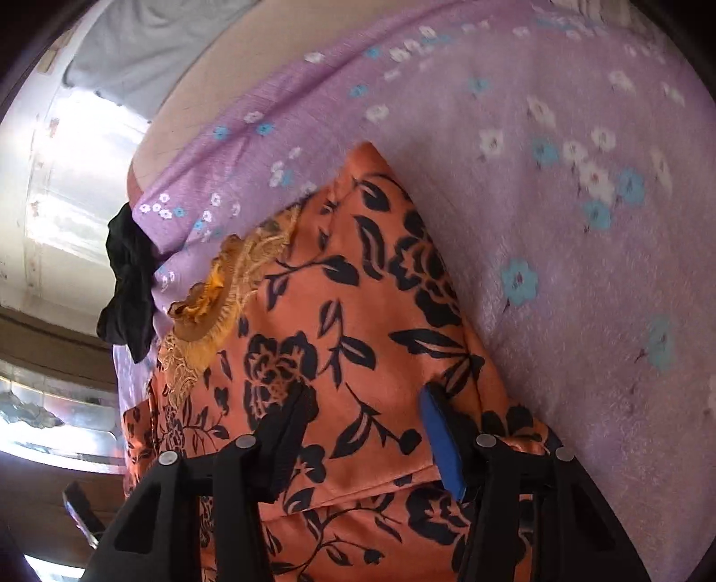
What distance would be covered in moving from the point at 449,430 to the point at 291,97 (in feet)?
1.363

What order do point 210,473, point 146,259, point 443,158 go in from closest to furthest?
point 210,473 < point 443,158 < point 146,259

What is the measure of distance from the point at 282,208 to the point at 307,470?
0.229 m

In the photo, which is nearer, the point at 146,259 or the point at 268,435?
the point at 268,435

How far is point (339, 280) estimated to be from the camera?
160 millimetres

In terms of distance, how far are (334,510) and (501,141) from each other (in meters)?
0.255

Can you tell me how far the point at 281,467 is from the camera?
7.2 cm

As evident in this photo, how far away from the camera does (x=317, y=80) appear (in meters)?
0.270

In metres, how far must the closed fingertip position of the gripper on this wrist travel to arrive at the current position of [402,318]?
0.039

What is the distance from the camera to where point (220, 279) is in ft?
0.814

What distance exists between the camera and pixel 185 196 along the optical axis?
36.4 centimetres

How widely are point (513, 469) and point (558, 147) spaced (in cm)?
17.5

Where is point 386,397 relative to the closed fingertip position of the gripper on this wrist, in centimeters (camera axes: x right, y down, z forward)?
(1.0, 0.5, 0.3)

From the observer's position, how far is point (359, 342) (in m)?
0.146

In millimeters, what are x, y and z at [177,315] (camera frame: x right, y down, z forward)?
(-230, 1, 286)

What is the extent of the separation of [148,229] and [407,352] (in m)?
0.554

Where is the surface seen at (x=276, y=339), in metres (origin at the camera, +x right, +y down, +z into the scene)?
(-0.060, 0.017, 0.183)

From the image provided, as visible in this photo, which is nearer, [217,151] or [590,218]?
[590,218]

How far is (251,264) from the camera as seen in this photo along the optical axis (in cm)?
22.1

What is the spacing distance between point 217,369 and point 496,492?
0.231 meters

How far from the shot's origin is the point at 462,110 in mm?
161

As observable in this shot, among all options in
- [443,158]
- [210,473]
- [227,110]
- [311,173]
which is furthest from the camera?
[227,110]

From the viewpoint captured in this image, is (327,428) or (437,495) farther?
(327,428)

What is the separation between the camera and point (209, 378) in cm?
22.0

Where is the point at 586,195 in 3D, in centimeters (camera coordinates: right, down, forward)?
(12.2, -6.5, 10.3)

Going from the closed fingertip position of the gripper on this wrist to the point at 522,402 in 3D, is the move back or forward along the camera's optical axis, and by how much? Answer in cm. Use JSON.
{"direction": "back", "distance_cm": 2.2}

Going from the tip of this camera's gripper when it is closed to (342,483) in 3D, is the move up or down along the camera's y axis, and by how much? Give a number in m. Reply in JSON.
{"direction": "down", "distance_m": 0.057}
